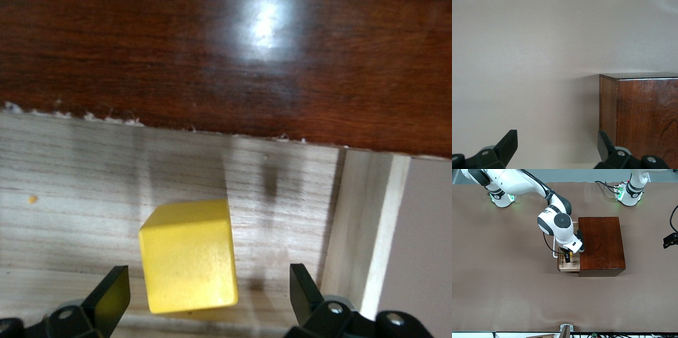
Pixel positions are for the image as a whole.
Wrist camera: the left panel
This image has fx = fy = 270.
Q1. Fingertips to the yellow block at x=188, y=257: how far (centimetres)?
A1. 2.4 cm

